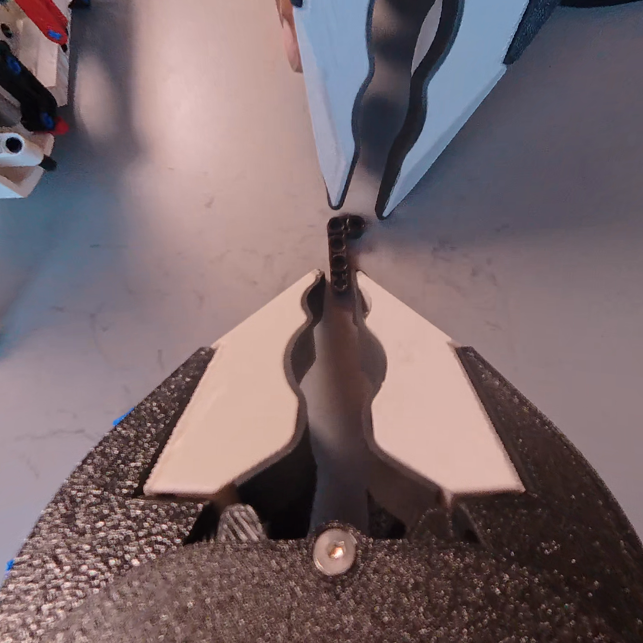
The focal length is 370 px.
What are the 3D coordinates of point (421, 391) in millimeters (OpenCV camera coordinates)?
(23, 16, 83)

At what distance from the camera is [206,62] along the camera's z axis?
0.17 metres

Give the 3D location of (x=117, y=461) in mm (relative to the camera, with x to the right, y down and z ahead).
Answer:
(-37, 26, 71)

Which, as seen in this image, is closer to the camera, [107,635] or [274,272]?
[107,635]

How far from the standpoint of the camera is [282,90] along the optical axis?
16.8 cm

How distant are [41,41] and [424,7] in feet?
0.56

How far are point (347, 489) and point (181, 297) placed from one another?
10.0cm

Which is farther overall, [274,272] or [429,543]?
[274,272]

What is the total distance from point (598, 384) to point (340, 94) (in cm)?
14.7

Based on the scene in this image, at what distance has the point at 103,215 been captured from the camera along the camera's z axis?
6.36 inches

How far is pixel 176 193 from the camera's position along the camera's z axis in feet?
0.53

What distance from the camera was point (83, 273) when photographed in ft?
0.52

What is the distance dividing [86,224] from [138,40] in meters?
0.09

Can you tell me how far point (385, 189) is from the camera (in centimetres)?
14.4

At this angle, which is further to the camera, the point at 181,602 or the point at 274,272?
the point at 274,272

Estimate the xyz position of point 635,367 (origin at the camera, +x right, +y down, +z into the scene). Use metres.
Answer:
(0.129, 0.019, 0.145)

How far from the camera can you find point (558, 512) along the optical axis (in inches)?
2.32

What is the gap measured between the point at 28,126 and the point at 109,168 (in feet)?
0.09

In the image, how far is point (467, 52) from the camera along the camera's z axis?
0.11m

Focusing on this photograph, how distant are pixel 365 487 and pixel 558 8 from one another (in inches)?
9.28

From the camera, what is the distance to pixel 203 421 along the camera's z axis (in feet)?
0.26
